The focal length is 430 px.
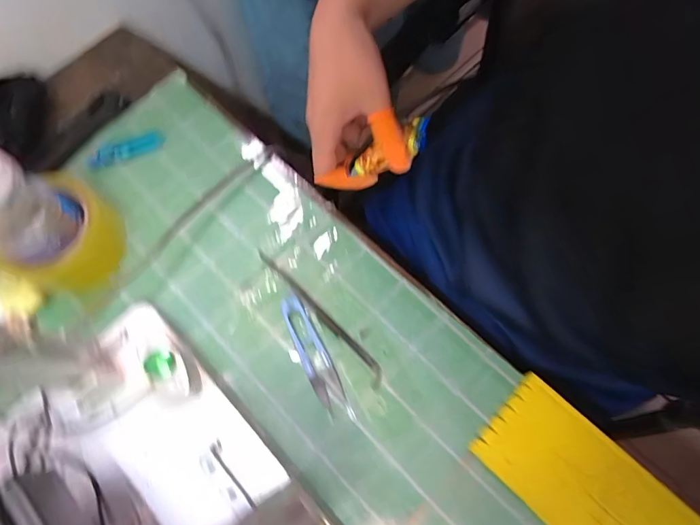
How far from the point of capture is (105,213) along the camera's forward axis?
1.334 ft

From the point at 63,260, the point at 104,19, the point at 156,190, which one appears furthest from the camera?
the point at 104,19

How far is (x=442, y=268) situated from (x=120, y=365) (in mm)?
312

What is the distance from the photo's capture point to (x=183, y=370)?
0.337m

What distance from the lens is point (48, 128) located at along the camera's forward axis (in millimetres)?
461

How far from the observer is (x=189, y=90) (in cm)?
48.3

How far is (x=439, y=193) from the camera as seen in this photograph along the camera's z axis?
0.465 metres

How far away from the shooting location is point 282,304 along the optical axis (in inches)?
15.44

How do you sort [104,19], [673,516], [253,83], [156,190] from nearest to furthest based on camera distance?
1. [673,516]
2. [156,190]
3. [104,19]
4. [253,83]

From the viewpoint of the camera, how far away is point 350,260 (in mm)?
409

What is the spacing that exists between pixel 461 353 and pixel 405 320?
0.055m

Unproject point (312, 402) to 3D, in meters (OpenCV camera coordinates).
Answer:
(-0.032, 0.118, 0.365)

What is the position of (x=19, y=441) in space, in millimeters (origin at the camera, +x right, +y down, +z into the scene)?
(-254, 137, 331)

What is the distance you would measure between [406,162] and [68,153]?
1.179 feet

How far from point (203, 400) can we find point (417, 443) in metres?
0.181

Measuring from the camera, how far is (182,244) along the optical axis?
41.9cm

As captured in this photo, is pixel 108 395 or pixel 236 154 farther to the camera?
pixel 236 154

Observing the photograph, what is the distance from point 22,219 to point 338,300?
0.849 feet

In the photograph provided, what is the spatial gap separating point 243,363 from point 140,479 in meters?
0.115

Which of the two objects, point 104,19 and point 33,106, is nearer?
point 33,106

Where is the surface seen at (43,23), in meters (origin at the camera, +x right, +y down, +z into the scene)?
(-0.365, -0.284, 0.513)

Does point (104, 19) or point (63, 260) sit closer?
point (63, 260)

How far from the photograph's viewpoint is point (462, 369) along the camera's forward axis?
36.9 centimetres
